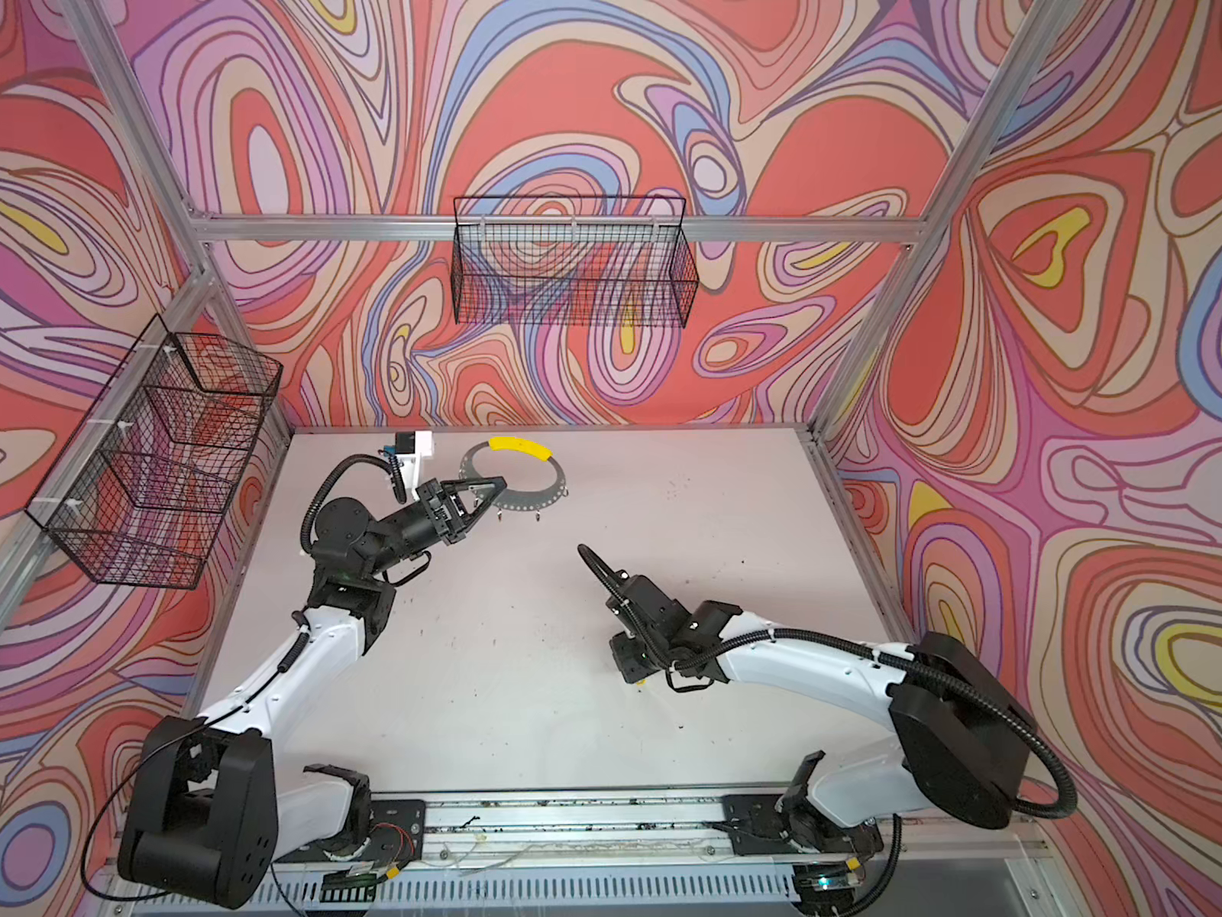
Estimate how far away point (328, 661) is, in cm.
54.8
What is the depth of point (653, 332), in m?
1.12
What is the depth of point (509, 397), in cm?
123.3
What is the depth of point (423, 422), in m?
1.27
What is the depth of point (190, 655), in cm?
93.0
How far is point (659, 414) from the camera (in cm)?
127.1
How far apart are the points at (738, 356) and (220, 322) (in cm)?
100.8
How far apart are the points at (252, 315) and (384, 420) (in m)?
0.34
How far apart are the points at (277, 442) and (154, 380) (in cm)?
47.3
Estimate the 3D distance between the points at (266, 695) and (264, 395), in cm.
49.8
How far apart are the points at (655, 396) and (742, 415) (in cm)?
21.9
